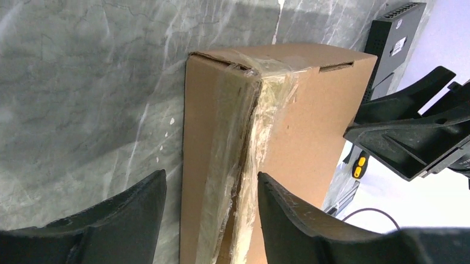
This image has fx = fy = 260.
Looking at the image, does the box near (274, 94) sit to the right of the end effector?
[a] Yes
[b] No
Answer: [a]
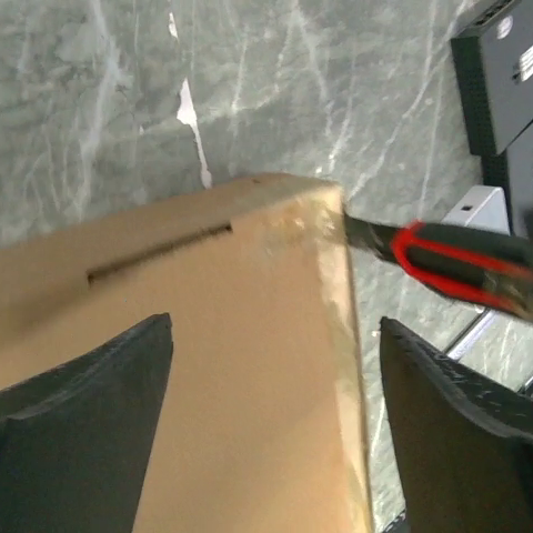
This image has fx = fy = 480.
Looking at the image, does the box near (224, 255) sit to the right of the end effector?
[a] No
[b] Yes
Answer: [a]
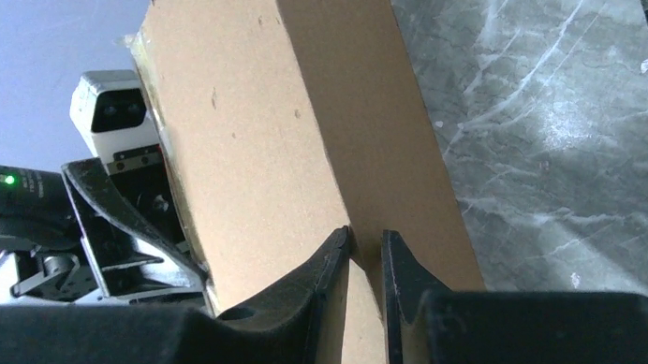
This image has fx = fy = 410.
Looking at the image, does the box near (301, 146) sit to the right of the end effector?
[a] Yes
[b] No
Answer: [b]
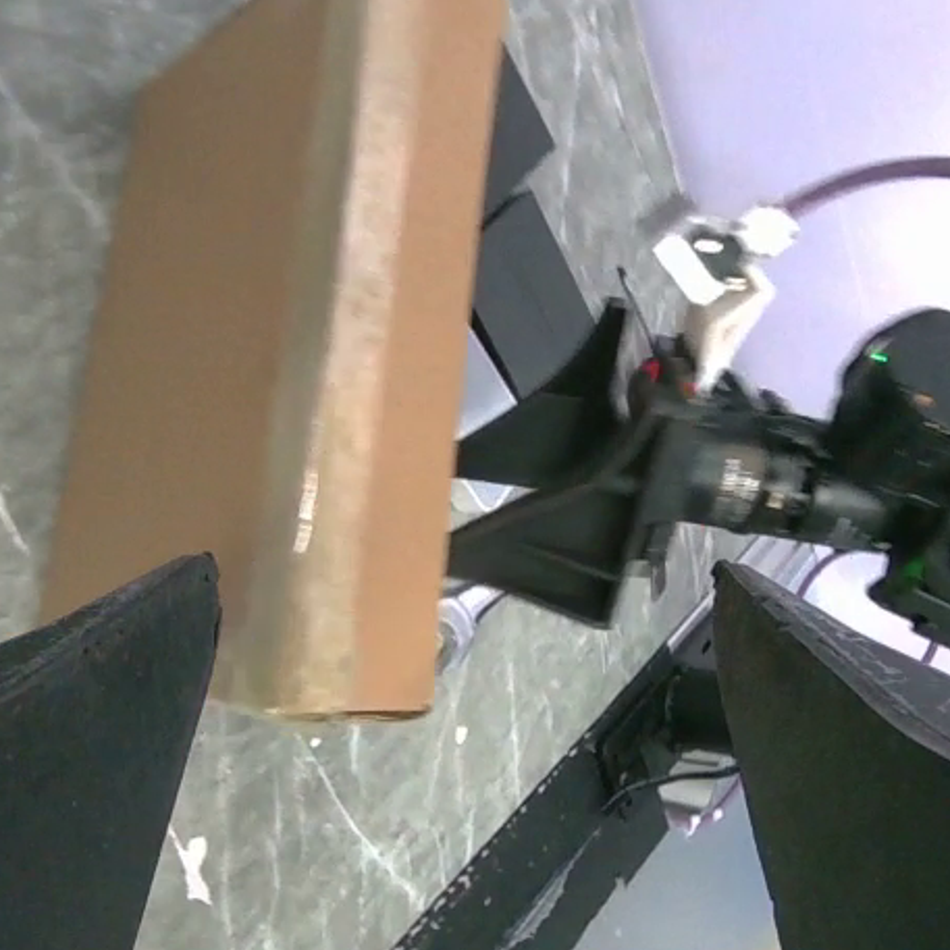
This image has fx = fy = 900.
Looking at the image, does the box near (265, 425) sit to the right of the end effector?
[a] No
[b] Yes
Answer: [a]
